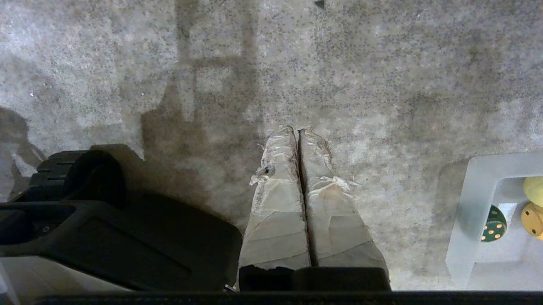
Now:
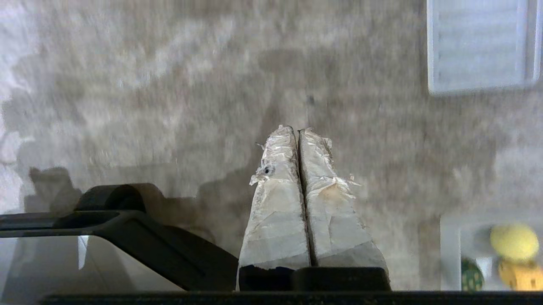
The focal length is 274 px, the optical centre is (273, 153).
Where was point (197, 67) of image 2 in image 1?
out of view
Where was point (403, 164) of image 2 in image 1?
[436, 96]
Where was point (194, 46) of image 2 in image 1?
out of view
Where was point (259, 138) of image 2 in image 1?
[249, 61]
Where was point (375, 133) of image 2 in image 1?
[406, 53]
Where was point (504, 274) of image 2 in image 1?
[528, 221]
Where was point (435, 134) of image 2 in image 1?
[489, 55]
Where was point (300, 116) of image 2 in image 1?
[304, 28]
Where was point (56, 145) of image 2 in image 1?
out of view
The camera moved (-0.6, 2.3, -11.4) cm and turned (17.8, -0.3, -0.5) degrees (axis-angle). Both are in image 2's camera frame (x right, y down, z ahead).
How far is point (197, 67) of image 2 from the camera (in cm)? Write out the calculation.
Same point in image 1: out of view, so can't triangulate
Depth by eye ≈ 51.0 cm
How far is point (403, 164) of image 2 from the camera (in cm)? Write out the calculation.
Same point in image 1: (436, 96)
Lens distortion: small
With the camera's turn undone = (436, 96) rotated by (-17.8, 0.3, 0.5) degrees = (436, 183)
Shift in x = 436 − 403 = 33 px
Pixels from centre = 436 − 273 = 163 px
Depth = (focal length × move right − pixels from centre × move ahead) / shift = (274 × (-0.6) − 163 × (-11.4)) / 33 = (-164.4 − (-1858.2)) / 33 = 1693.8 / 33 = 51.3 cm
